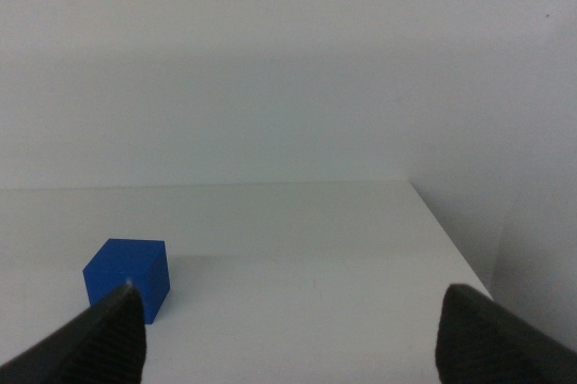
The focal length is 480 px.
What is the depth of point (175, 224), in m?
0.56
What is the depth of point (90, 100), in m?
0.61
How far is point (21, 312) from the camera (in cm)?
40.8
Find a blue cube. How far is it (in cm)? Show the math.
Pixel: (127, 260)
Edges: (84, 279), (168, 282)
Apparent span = √((168 - 84)² + (282 - 279)²) = 84 px
True span ≈ 7.1 cm
Distance from the camera = focal length × true span / apparent span = 480 × 7.1 / 84 = 40.6 cm
